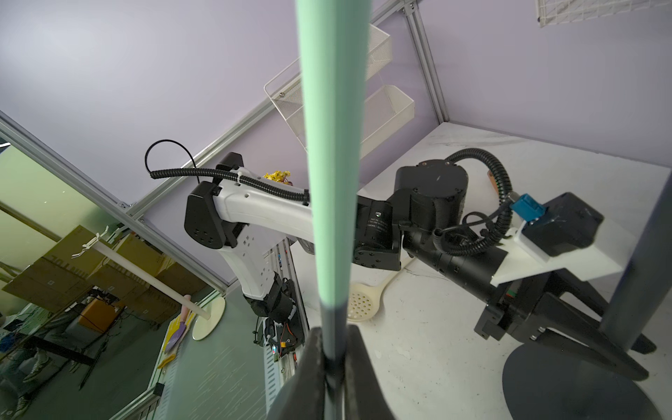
Prompt: Give the depth of the mint-green handle near column 333, row 144 relative to the camera. Use cm.
Response: 4.2 cm.

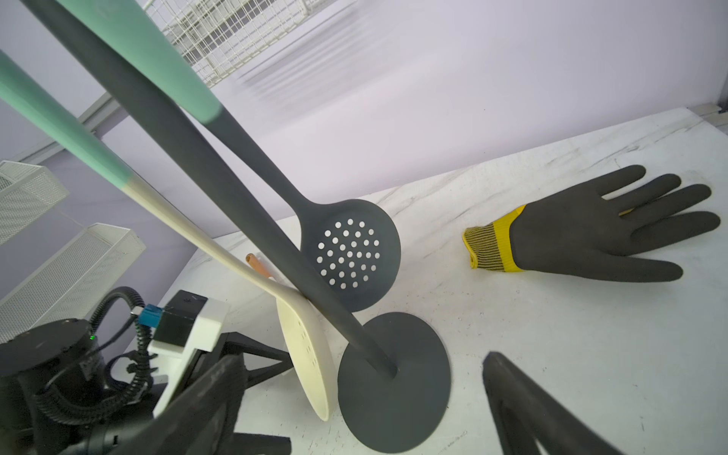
Prompt: Give the depth of the point at column 339, row 279 relative to the camera. Use cm.
Response: 24.9 cm.

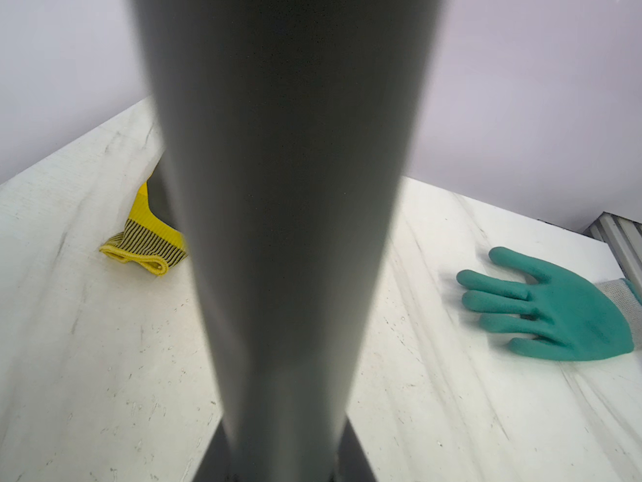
Prompt: Give the depth of the yellow glove near column 144, row 239 relative to the camera. Use cm.
Response: 29.7 cm.

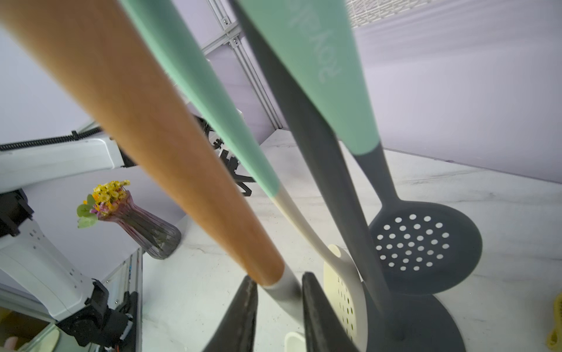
Prompt: Give the depth of the flower vase near column 137, row 218 relative to the camera. Use cm.
Response: 57.6 cm.

